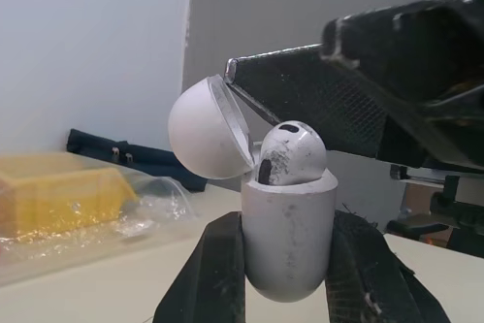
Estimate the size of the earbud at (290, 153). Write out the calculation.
Actual size: about 1.3 cm
Opposite edges: (260, 153), (325, 153)
Apparent size = 325 - 260 = 65 px
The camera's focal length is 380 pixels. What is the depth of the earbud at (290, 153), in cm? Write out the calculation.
Distance = focal length * actual size / apparent size = 380 * 1.3 / 65 = 7.6 cm
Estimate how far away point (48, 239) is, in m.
0.412
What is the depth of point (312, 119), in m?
0.096
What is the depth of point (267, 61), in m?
0.087
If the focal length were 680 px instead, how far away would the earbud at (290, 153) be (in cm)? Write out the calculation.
Distance = focal length * actual size / apparent size = 680 * 1.3 / 65 = 13.6 cm
